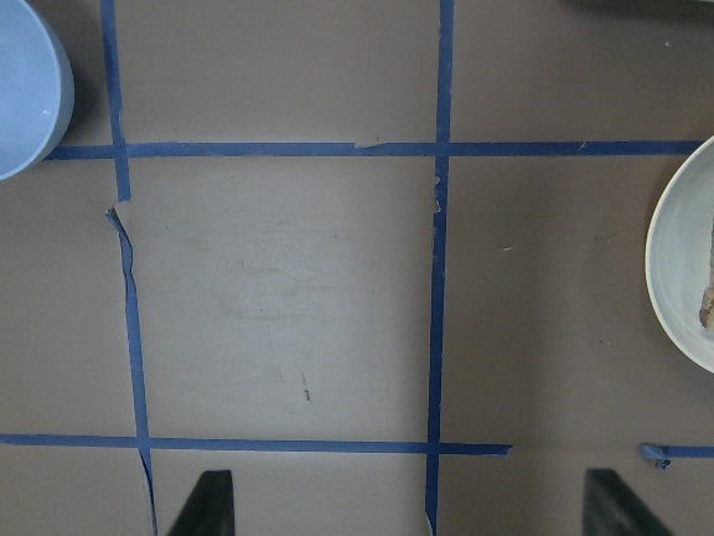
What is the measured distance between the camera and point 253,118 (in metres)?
0.423

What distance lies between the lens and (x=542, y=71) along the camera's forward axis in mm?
409

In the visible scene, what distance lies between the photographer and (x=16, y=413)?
0.476 metres

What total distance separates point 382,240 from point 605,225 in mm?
166

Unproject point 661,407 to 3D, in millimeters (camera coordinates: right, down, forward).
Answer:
(241, 110, 452)

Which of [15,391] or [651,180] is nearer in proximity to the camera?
[651,180]

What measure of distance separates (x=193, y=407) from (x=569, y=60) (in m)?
0.389

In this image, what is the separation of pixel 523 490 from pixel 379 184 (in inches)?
10.88

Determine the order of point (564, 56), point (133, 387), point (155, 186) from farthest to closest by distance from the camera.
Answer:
point (133, 387)
point (155, 186)
point (564, 56)

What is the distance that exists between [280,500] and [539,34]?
41.4cm

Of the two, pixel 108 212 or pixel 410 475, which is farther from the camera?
pixel 410 475

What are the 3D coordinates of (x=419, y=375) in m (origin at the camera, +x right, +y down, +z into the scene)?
(0.050, 0.085, 0.455)

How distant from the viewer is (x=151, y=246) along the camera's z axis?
0.445 m

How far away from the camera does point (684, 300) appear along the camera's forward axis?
427 mm

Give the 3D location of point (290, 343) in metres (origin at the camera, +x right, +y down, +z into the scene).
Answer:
(-0.053, 0.059, 0.455)

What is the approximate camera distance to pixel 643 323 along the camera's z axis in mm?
440

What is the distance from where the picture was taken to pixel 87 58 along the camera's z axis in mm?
420

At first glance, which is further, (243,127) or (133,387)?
(133,387)

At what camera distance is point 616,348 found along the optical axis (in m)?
0.444

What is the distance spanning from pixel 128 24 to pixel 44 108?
0.087 m

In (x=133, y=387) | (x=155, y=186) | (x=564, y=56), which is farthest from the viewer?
(x=133, y=387)

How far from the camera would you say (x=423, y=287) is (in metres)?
0.442

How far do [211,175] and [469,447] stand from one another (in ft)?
0.969
